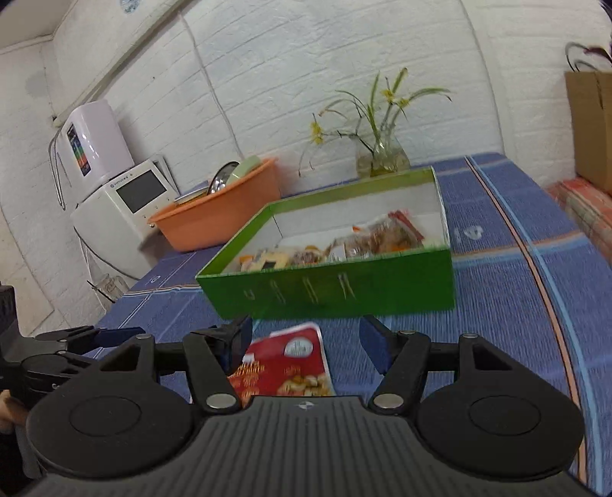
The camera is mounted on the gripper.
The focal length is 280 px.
1. How far apart are the spot at pixel [142, 208] and the white appliance seen at [122, 213] in real space, point to point, in mm?
72
2. Distance of the spot at pixel [476, 233] from the lens, in mm?
311
3. Of the two, the white appliance seen at [122, 213] and the spot at pixel [418, 371], which is closest to the camera?
spot at pixel [418, 371]
4. does the camera sit more than 700 millimetres from the spot at pixel [365, 246]
Reply YES or NO.
NO
5. Between the spot at pixel [353, 269] and the spot at pixel [429, 458], what's the distance, in mm?
202
6. How far do you reckon the spot at pixel [365, 246] is from the spot at pixel [142, 43], in mm?
925
7. Report the depth value at the spot at pixel [353, 269]. Report lengths in mm.
236
8. The spot at pixel [429, 458] is it farther from camera than the spot at pixel [142, 208]? Reply YES or NO.
NO
